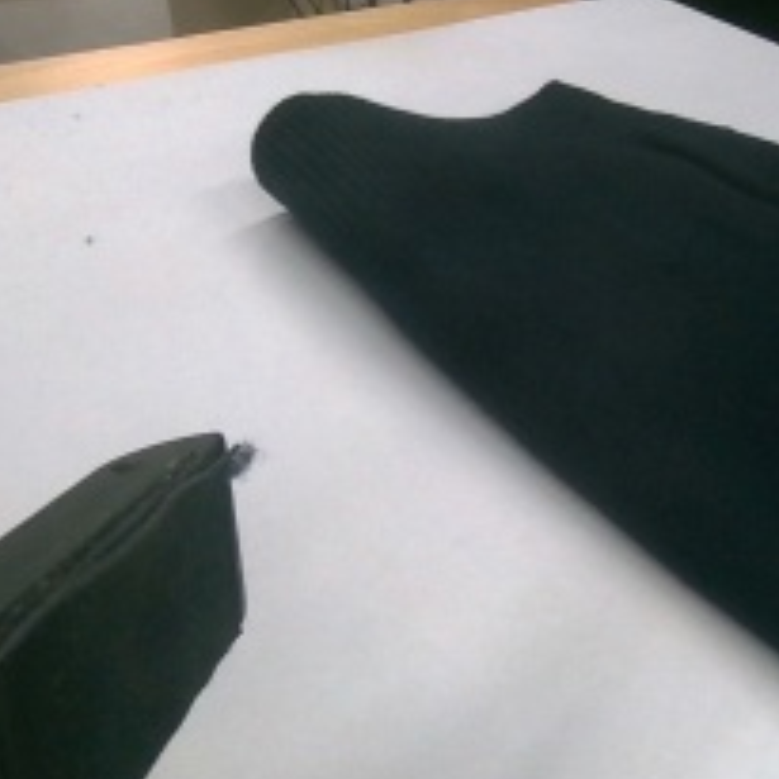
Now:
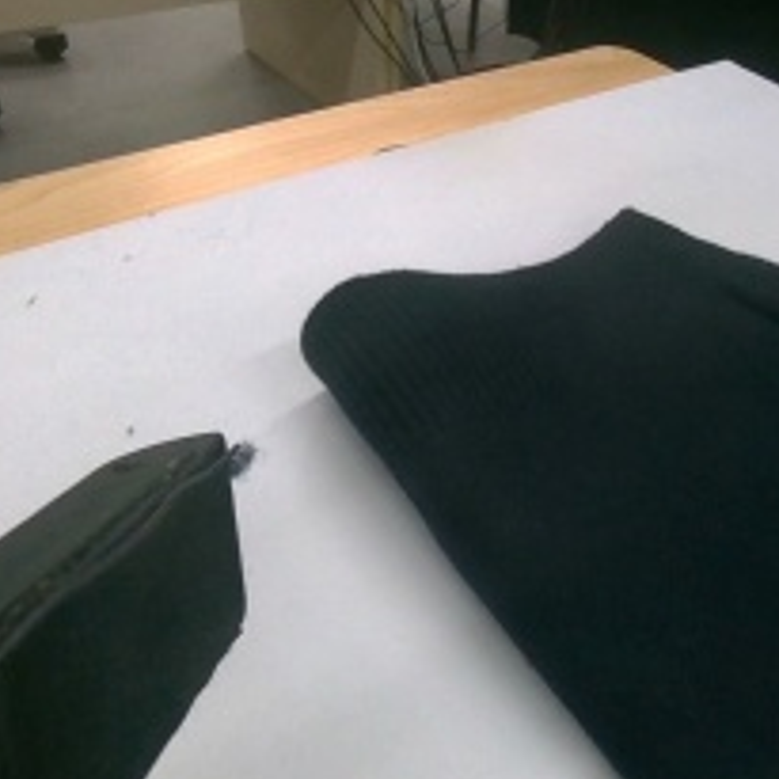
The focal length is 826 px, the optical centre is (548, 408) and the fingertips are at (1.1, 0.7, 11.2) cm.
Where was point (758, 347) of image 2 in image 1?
[685, 183]
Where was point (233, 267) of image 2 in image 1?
[182, 125]
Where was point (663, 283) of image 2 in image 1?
[592, 135]
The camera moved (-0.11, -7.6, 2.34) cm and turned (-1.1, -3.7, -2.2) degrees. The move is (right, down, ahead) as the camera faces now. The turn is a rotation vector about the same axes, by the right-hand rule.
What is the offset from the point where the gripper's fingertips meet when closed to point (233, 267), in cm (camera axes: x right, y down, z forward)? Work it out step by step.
Match in image 1: (182, 125)
Lens distortion: small
Without the rotation = (182, 125) rotated by (1.1, 3.7, 2.2) degrees = (253, 102)
Disparity in y = 102 - 267 = -165 px
Pixels from centre = 102 - 408 = -306 px
Depth = (focal length * move down - pixels from centre * move ahead) / disparity = (826 * (-7.6) - (-306) * 2.34) / (-165) = (-6277.6 - (-716.04)) / (-165) = -5561.56 / (-165) = 33.7 cm
Right of the camera = (x - centre x) * depth / focal length = (233 - 548) * 33.7 / 826 = -12.9 cm
Down from the camera = (y - centre y) * depth / focal length = (267 - 408) * 33.7 / 826 = -5.8 cm
From the fingertips = (right, down, depth) - fingertips = (-12.9, -5.8, 33.7) - (1.1, 0.7, 11.2) = (-14.0, -6.5, 22.5) cm
Between the fingers? no
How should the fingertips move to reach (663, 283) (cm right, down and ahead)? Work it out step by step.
Match in image 1: (592, 135)
Lens distortion: small
Without the rotation = (592, 135) rotated by (1.1, 3.7, 2.2) degrees = (657, 119)
Disparity in y = 119 - 283 = -164 px
Pixels from centre = 119 - 408 = -289 px
Depth = (focal length * move down - pixels from centre * move ahead) / disparity = (826 * (-7.6) - (-289) * 2.34) / (-164) = (-6277.6 - (-676.26)) / (-164) = -5601.34 / (-164) = 34.2 cm
Right of the camera = (x - centre x) * depth / focal length = (663 - 548) * 34.2 / 826 = 4.8 cm
Down from the camera = (y - centre y) * depth / focal length = (283 - 408) * 34.2 / 826 = -5.2 cm
From the fingertips = (right, down, depth) - fingertips = (4.8, -5.2, 34.2) - (1.1, 0.7, 11.2) = (3.7, -5.9, 23.0) cm
Between the fingers? no
